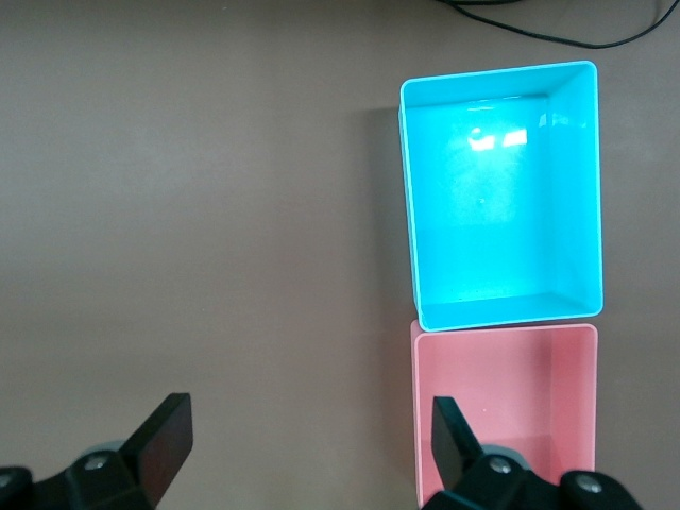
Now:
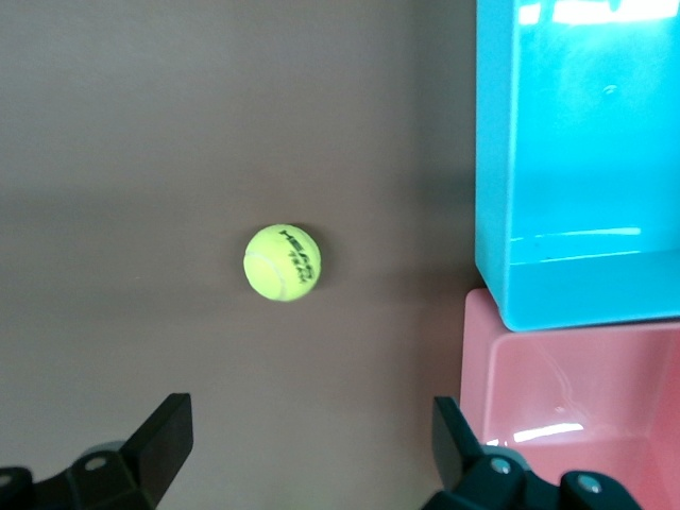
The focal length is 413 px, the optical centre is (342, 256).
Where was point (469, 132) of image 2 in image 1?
[404, 222]
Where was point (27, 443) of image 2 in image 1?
[109, 431]
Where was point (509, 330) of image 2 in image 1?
[424, 331]
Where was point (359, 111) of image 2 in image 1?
[341, 210]
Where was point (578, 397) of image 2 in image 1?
[497, 401]
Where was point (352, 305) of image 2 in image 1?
[337, 329]
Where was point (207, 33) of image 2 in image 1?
[258, 169]
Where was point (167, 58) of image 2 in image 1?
[235, 182]
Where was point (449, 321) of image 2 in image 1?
[402, 342]
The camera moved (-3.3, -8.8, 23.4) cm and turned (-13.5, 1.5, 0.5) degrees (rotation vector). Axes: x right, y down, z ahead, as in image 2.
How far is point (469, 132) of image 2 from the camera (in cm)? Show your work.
In image 1: (404, 222)
Lens distortion: small
Corrected for the turn = (404, 222) rotated by (13.5, -1.5, -0.5) degrees = (395, 120)
Parallax in x = 395 − 469 = -74 px
Pixels from centre = 395 − 342 = 53 px
Depth = (focal length × move right − pixels from centre × move ahead) ÷ parallax = (413 × (-3.3) − 53 × 23.4) ÷ (-74) = (-1362.9 − 1240.2) ÷ (-74) = -2603.1 ÷ (-74) = 35.2 cm
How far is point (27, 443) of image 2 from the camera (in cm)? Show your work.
In image 1: (109, 431)
Lens distortion: small
Corrected for the turn = (109, 431) rotated by (13.5, -1.5, -0.5) degrees = (112, 328)
Parallax in y = 328 − 443 = -115 px
Pixels from centre = 328 − 256 = 72 px
Depth = (focal length × move down − pixels from centre × move ahead) ÷ parallax = (413 × (-8.8) − 72 × 23.4) ÷ (-115) = (-3634.4 − 1684.8) ÷ (-115) = -5319.2 ÷ (-115) = 46.3 cm
